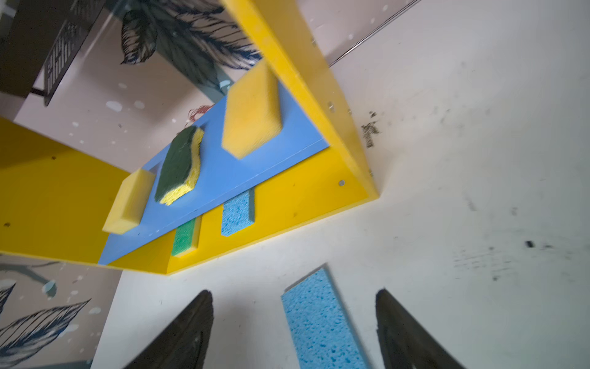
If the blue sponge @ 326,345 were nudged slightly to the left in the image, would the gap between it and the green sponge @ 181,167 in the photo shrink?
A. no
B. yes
B
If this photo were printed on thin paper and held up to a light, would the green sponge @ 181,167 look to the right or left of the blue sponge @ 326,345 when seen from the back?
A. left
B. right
B
